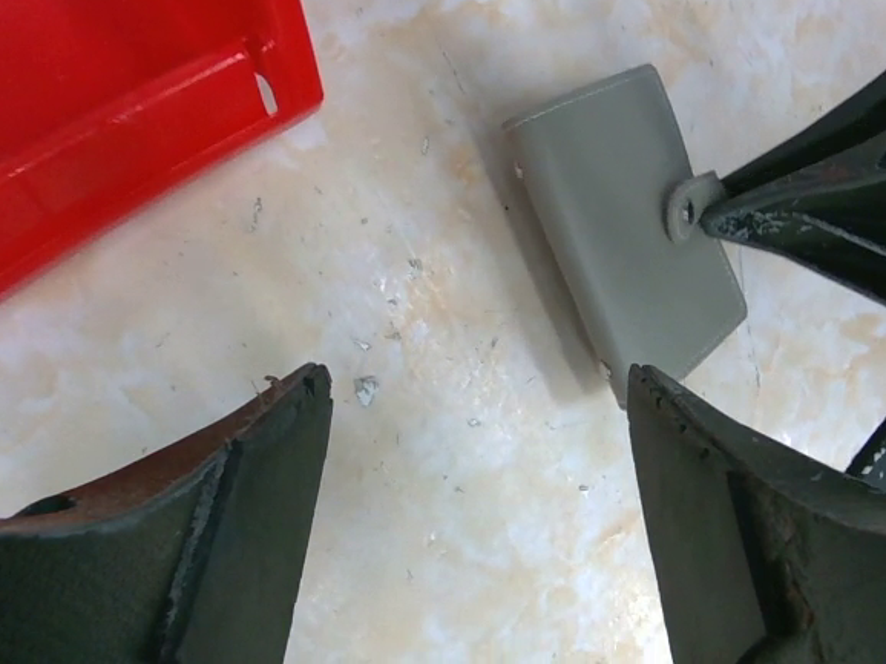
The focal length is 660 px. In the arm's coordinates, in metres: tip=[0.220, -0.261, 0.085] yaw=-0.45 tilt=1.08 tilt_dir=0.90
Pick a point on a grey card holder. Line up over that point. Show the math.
Grey card holder: at (598, 151)
Where the gripper would land: (392, 389)
Offset right in the image ~ 0.061 m
Offset up in the image ~ 0.078 m
Image right, in the arm's axes = (cos(yaw), sin(yaw)) = (cos(-0.45), sin(-0.45)) = (0.900, -0.435)
Image up, in the arm's axes = (-sin(yaw), cos(yaw)) = (0.435, 0.900)
Move = offset right * image right + offset up * image up = 0.061 * (0.900, -0.435) + 0.078 * (0.435, 0.900) = (0.089, 0.044) m
Goal = tip + move = (0.220, -0.261) + (0.089, 0.044) = (0.309, -0.217) m
Distance to move = sqrt(0.089**2 + 0.044**2) = 0.099 m
Lined up already (within 0.02 m)? 0.099 >= 0.02, so no
